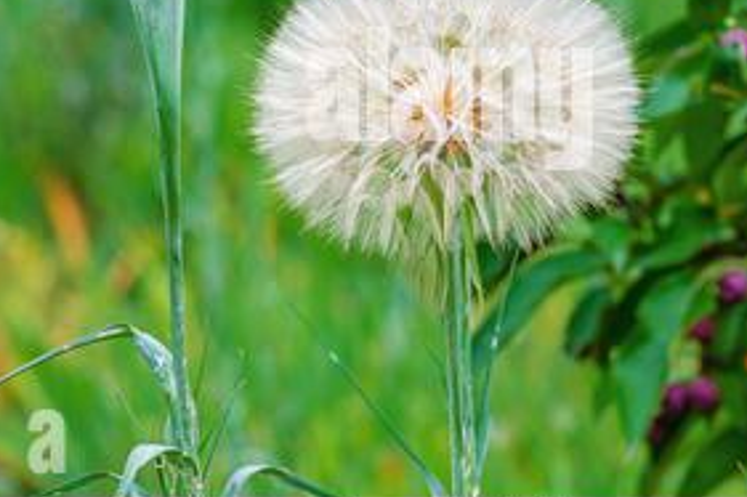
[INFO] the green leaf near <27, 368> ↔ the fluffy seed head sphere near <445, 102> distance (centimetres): 12
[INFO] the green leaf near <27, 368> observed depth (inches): 28
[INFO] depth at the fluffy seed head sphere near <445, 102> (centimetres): 75
